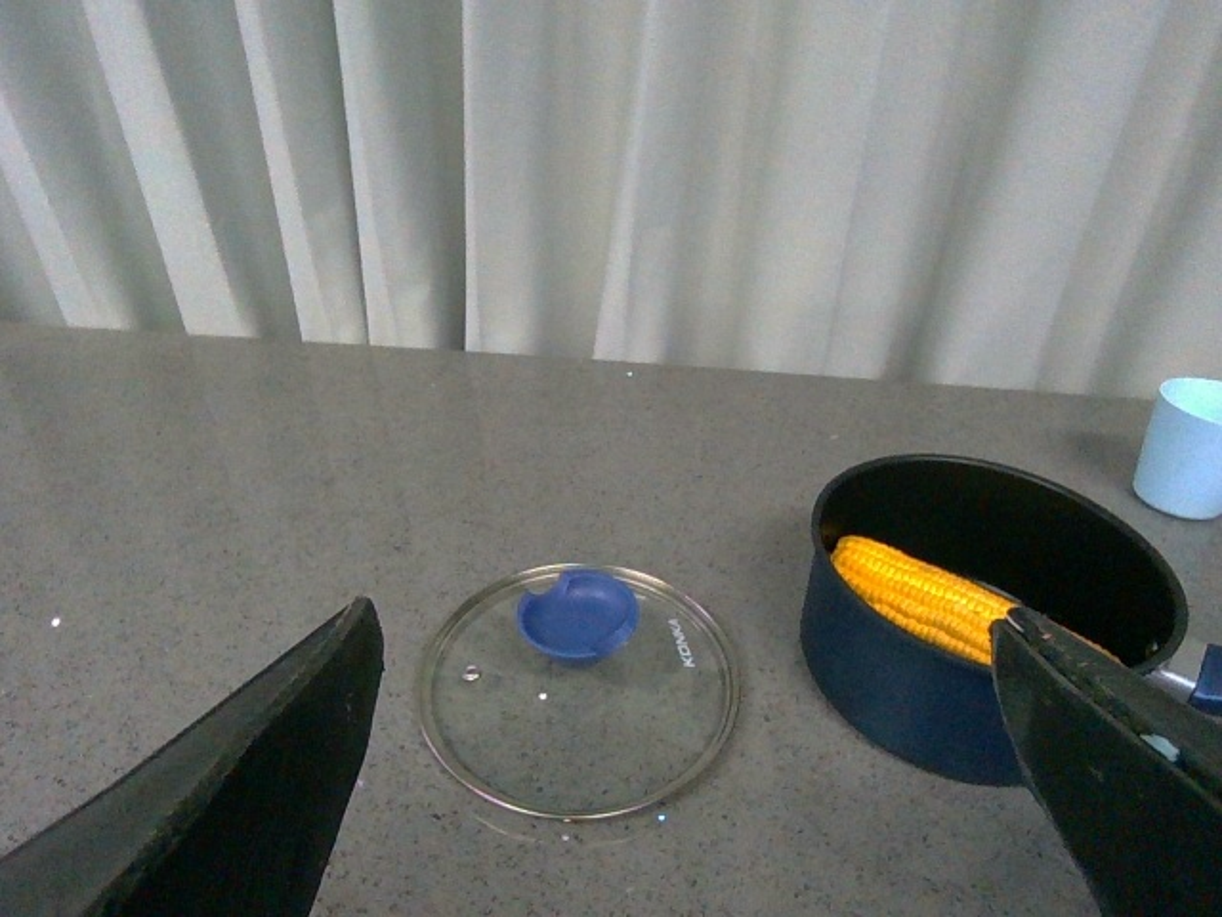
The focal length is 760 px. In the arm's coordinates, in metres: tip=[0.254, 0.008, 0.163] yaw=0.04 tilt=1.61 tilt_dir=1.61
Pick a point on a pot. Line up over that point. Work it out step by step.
Pot: at (917, 681)
Going straight down, the gripper lands: below the picture
Gap right in the picture ≈ 0.133 m
Gap up in the picture ≈ 0.173 m
Picture right, in the arm's axes = (cos(yaw), sin(yaw)) = (cos(0.04), sin(0.04)) = (0.999, 0.040)
Picture up, in the arm's axes = (-sin(yaw), cos(yaw)) = (-0.040, 0.999)
Move = gap right × picture right + gap up × picture up = 0.133 × (0.999, 0.040) + 0.173 × (-0.040, 0.999) = (0.126, 0.178) m
Goal = tip + move = (0.254, 0.008) + (0.126, 0.178) = (0.380, 0.186) m
Distance to move = √(0.126² + 0.178²) = 0.218 m
Lined up to begin with (within 0.02 m)? 0.218 ≥ 0.02, so no
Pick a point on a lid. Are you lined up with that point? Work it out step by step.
Lid: at (575, 688)
Going straight down, the gripper lands: below the picture
Gap right in the picture ≈ -0.019 m
Gap up in the picture ≈ 0.222 m
Picture right, in the arm's axes = (cos(yaw), sin(yaw)) = (cos(0.04), sin(0.04)) = (0.999, 0.040)
Picture up, in the arm's axes = (-sin(yaw), cos(yaw)) = (-0.040, 0.999)
Move = gap right × picture right + gap up × picture up = -0.019 × (0.999, 0.040) + 0.222 × (-0.040, 0.999) = (-0.028, 0.221) m
Goal = tip + move = (0.254, 0.008) + (-0.028, 0.221) = (0.226, 0.229) m
Distance to move = √((-0.028)² + 0.221²) = 0.223 m
Lined up (within 0.02 m)? 0.223 ≥ 0.02, so no
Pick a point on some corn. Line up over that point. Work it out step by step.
Corn: at (925, 593)
Going straight down, the gripper lands: below the picture
Gap right in the picture ≈ 0.154 m
Gap up in the picture ≈ 0.227 m
Picture right, in the arm's axes = (cos(yaw), sin(yaw)) = (cos(0.04), sin(0.04)) = (0.999, 0.040)
Picture up, in the arm's axes = (-sin(yaw), cos(yaw)) = (-0.040, 0.999)
Move = gap right × picture right + gap up × picture up = 0.154 × (0.999, 0.040) + 0.227 × (-0.040, 0.999) = (0.145, 0.233) m
Goal = tip + move = (0.254, 0.008) + (0.145, 0.233) = (0.399, 0.241) m
Distance to move = √(0.145² + 0.233²) = 0.274 m
Lined up to begin with (within 0.02 m)? 0.274 ≥ 0.02, so no
